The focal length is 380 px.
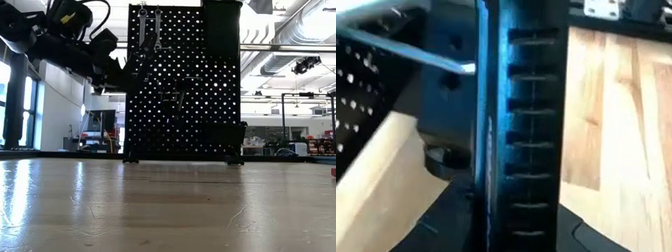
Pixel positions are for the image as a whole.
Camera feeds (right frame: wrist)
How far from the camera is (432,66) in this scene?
14.8cm

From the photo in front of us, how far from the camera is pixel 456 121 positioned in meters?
0.157

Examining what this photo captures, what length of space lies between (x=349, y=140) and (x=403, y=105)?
0.301ft

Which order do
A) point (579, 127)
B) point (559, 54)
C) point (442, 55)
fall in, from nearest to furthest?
1. point (559, 54)
2. point (442, 55)
3. point (579, 127)

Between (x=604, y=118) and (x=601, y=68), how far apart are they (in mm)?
108

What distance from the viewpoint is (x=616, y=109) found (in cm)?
43.3

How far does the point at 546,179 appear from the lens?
0.065m

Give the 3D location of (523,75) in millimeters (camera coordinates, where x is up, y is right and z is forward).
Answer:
(8, 3, 62)

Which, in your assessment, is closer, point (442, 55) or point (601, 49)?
point (442, 55)

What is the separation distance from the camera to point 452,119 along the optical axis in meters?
0.156

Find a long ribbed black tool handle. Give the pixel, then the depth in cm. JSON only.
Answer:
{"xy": [524, 113], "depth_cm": 6.3}

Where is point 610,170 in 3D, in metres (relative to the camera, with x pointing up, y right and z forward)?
(-0.041, 0.096, 0.356)

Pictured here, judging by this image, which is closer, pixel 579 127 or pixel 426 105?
pixel 426 105

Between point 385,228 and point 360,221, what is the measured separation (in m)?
0.020

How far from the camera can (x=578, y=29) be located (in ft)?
1.929

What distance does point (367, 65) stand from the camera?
11.49 inches

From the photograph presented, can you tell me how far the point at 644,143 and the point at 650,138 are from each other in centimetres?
1.3

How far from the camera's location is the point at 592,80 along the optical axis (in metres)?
0.476
